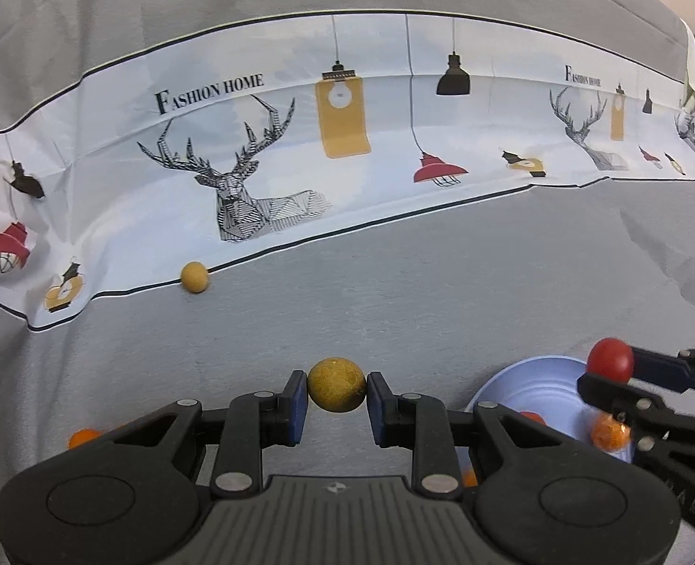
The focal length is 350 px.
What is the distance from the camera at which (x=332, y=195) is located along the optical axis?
390 millimetres

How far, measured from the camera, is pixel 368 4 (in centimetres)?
32.4

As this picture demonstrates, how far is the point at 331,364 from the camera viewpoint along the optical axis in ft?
0.468

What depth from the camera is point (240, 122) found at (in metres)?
0.376

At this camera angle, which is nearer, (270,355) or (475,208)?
(270,355)

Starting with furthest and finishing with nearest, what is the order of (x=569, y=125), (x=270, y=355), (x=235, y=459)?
1. (x=569, y=125)
2. (x=270, y=355)
3. (x=235, y=459)

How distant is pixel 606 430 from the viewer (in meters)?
0.202

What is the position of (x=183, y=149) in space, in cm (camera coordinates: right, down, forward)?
(-19.5, -16.2, 36.7)

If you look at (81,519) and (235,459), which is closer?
(81,519)

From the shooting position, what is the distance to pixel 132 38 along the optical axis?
9.91 inches

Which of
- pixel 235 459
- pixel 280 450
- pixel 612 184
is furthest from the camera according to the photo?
pixel 612 184

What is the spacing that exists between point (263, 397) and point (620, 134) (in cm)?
85.7

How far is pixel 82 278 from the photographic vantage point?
314 mm

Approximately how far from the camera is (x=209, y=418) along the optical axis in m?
0.089

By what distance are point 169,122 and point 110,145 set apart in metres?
0.076

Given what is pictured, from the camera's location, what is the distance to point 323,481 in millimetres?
60

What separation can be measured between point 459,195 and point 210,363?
0.326 m

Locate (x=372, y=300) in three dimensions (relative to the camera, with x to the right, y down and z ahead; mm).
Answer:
(22, 16, 309)

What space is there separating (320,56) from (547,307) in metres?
0.373

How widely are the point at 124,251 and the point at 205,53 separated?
0.236 metres

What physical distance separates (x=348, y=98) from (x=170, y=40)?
229 mm

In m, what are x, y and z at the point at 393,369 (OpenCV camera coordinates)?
(0.036, 0.069, 0.271)
